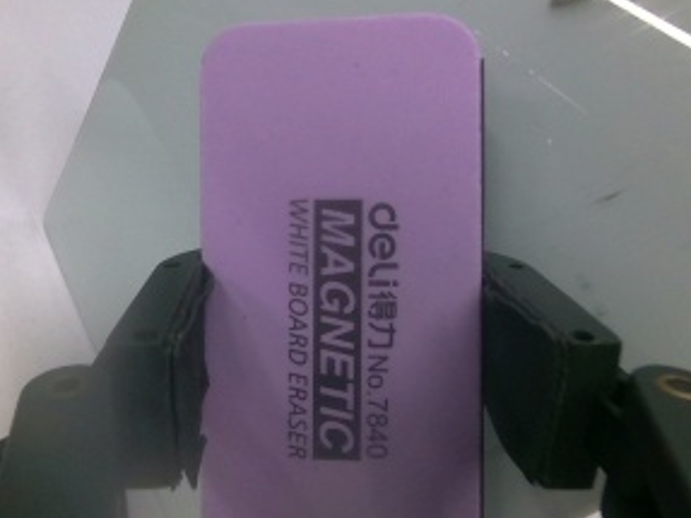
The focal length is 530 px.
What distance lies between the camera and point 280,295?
8.5 cm

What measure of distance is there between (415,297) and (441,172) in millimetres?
20

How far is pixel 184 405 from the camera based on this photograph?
0.07 m

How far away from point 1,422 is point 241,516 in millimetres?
156

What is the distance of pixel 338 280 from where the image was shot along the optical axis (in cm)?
8.4

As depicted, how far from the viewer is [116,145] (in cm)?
20.0

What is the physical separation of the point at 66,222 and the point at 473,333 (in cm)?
21.0

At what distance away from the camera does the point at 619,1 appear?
108mm

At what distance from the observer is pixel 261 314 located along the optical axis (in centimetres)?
8.5

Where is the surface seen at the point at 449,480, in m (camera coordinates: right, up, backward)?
(0.016, -0.034, -0.082)

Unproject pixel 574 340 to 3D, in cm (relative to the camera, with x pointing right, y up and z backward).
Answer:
(2.9, -1.0, -6.9)

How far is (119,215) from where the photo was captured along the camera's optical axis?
7.85 inches

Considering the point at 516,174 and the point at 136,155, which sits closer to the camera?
the point at 516,174

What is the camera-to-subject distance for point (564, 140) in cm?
11.3

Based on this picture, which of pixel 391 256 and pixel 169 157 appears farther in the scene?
pixel 169 157

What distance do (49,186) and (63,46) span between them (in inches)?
5.38

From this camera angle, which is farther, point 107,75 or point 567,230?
point 107,75
